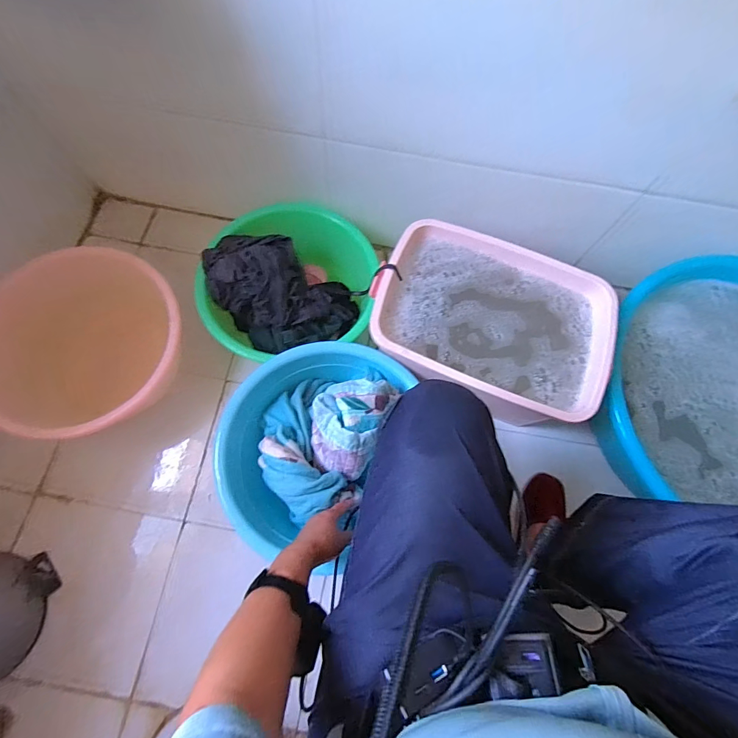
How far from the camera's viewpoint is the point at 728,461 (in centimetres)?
75.0

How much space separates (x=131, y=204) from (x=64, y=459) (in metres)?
0.652

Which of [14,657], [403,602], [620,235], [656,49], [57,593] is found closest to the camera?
[403,602]

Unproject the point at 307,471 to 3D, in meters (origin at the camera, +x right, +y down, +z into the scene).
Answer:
(-0.103, 0.171, 0.653)

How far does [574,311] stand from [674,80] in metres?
0.364

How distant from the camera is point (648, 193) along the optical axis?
0.729m

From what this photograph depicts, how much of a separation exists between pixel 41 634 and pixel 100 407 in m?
0.525

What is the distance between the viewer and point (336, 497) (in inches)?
26.09

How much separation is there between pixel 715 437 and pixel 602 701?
2.296ft

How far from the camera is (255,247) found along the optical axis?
77.2cm

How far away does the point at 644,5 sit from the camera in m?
0.533

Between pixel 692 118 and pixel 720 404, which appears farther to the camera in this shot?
pixel 720 404

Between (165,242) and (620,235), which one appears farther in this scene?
(165,242)

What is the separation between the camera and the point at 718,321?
32.23 inches

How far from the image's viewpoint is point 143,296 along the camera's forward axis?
109.7cm

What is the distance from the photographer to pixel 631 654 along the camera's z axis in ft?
1.260

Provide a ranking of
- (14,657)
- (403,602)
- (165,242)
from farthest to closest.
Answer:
(165,242) > (14,657) > (403,602)

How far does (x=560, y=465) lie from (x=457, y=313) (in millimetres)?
402

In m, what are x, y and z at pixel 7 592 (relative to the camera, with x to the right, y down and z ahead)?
(-0.598, 0.370, 0.649)

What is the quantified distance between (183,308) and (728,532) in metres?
1.155

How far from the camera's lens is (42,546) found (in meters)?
0.721

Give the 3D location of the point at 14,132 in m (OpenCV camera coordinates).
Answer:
(-0.742, -0.497, 0.823)

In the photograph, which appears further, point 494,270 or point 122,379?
point 122,379
